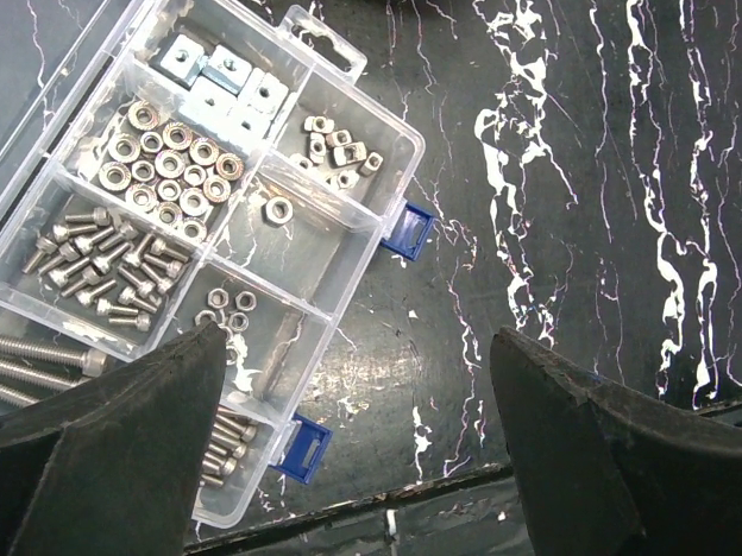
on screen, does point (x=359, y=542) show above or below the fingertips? below
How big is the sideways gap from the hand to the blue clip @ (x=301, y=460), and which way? left: 27 mm
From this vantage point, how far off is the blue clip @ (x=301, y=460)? 238 mm
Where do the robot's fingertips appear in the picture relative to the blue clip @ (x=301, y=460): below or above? above
